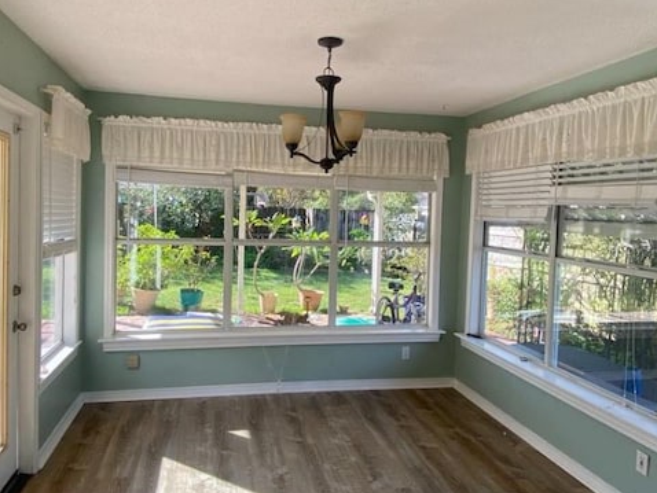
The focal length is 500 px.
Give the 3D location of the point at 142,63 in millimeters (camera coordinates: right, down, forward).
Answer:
(-1146, -1124, 2980)

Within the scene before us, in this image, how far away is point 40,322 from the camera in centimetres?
278

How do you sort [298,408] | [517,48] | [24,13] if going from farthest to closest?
[298,408] > [517,48] > [24,13]

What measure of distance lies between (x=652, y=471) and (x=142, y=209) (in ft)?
12.0

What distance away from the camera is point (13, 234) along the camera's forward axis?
102 inches

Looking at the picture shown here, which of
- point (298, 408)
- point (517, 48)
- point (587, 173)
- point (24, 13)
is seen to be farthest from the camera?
point (298, 408)

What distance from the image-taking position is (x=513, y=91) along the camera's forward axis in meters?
3.53

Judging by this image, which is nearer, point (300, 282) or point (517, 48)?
point (517, 48)

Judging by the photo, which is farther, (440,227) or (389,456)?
(440,227)

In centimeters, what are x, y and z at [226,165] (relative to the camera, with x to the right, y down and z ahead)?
(-81, -64, 388)

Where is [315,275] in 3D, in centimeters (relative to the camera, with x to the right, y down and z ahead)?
(-12, 25, 433)

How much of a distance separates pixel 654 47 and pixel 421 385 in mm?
3078

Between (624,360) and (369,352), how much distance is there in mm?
1993

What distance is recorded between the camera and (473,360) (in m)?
4.26

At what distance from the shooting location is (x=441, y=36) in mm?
2455

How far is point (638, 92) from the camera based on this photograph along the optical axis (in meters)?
2.62

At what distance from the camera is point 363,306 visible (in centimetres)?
446

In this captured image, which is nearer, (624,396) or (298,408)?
(624,396)

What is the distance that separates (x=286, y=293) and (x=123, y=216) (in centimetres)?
148

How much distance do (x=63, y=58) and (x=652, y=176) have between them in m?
3.38

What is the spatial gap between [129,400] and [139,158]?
1897 mm

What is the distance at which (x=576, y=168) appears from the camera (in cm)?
320

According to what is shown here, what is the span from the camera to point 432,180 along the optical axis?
440 centimetres
